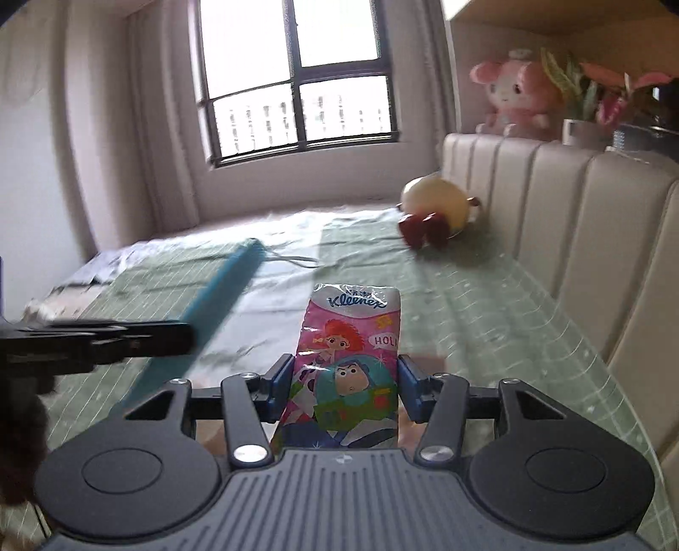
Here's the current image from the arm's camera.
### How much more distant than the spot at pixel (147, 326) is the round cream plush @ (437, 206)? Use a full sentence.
The camera's distance to the round cream plush @ (437, 206) is greater than its distance to the spot at pixel (147, 326) by 0.722 m.

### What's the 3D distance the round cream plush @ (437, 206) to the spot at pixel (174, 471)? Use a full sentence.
A string stretched from the round cream plush @ (437, 206) to the spot at pixel (174, 471) would measure 0.915 m.

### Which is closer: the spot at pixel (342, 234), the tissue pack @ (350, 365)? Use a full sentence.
Of the spot at pixel (342, 234) and the tissue pack @ (350, 365), the camera is closer to the tissue pack @ (350, 365).

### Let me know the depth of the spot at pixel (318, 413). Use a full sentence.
From the lens, the spot at pixel (318, 413) is about 0.106 m away.

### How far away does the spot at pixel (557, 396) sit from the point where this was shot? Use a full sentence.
The spot at pixel (557, 396) has a depth from the camera of 0.365 m.

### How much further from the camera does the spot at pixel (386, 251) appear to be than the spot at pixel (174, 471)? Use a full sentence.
The extra depth of the spot at pixel (386, 251) over the spot at pixel (174, 471) is 0.878 m.

